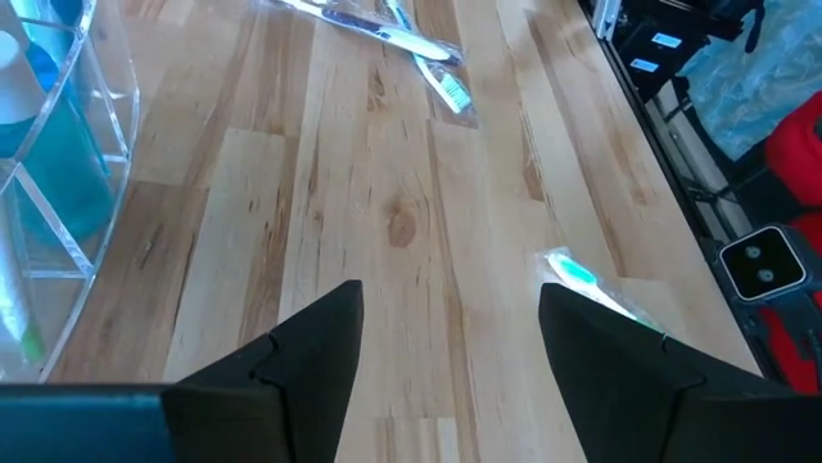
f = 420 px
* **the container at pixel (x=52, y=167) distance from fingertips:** 16.4 cm
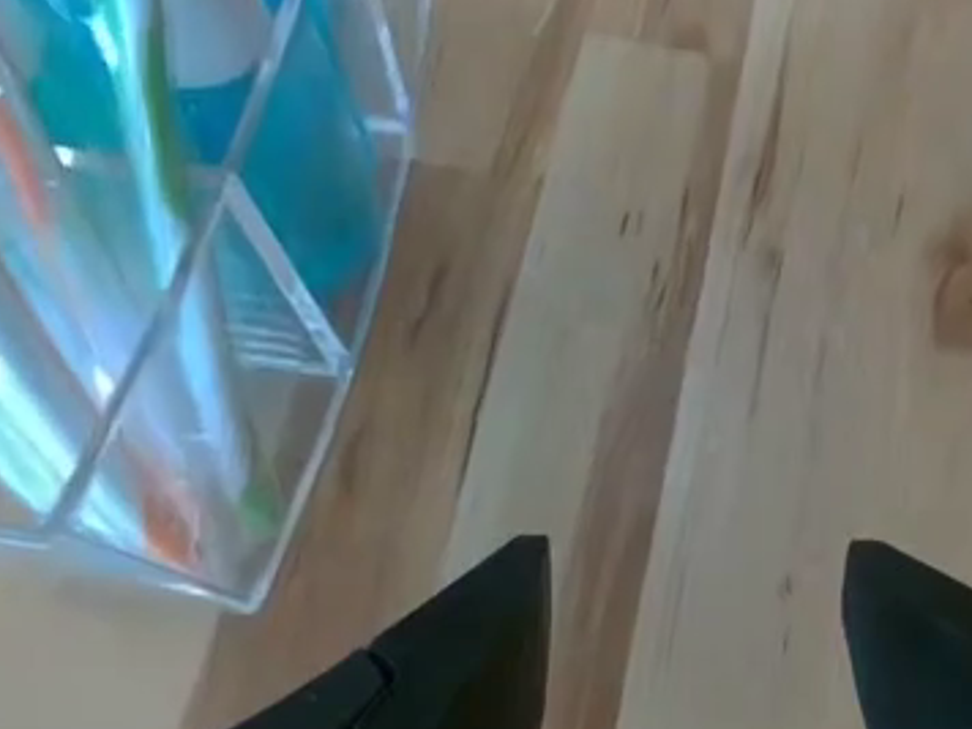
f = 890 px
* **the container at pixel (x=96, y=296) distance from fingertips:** 10.2 cm
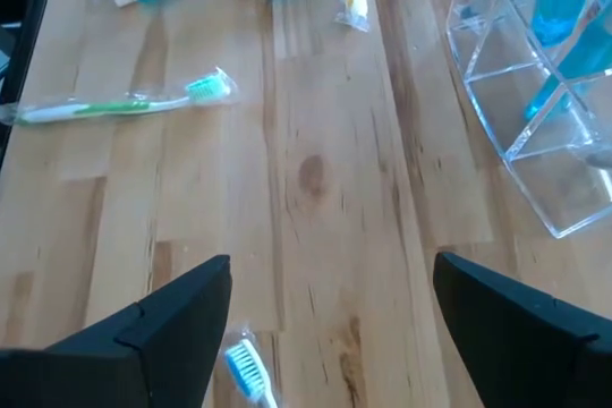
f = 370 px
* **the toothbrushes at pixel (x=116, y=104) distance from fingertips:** 26.3 cm
